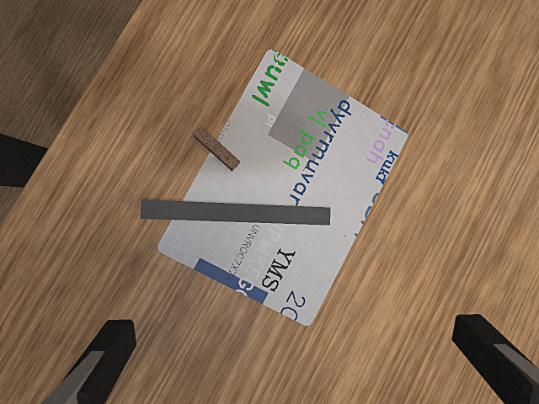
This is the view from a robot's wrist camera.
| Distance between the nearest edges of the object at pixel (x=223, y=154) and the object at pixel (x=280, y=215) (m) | 0.039 meters |
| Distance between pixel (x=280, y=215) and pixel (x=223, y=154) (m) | 0.101 meters |
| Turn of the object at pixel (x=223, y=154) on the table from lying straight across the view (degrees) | 42° |
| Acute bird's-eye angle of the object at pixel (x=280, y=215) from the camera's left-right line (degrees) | 2° |
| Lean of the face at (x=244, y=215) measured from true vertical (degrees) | 90° |
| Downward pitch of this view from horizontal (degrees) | 82° |
